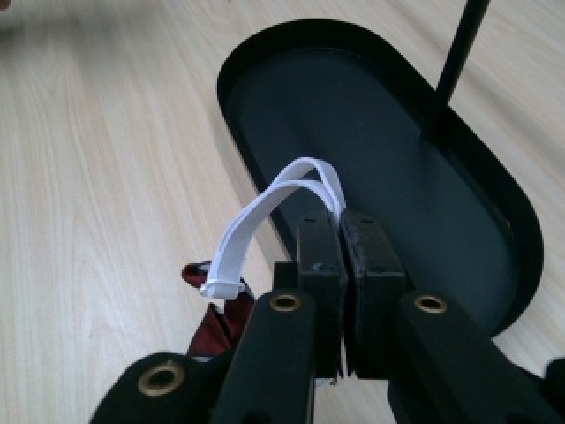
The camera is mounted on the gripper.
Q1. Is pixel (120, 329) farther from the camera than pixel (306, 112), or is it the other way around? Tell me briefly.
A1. Pixel (306, 112) is more distant.

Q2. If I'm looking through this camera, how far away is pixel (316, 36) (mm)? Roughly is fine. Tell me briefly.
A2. Around 350 mm.

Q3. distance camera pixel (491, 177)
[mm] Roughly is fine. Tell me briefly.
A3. The depth is 259 mm.

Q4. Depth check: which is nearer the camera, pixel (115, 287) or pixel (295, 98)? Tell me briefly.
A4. Pixel (115, 287) is in front.

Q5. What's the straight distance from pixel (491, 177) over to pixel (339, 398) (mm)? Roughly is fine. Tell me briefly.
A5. Straight line: 177 mm.

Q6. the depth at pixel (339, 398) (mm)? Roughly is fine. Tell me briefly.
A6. About 215 mm from the camera.

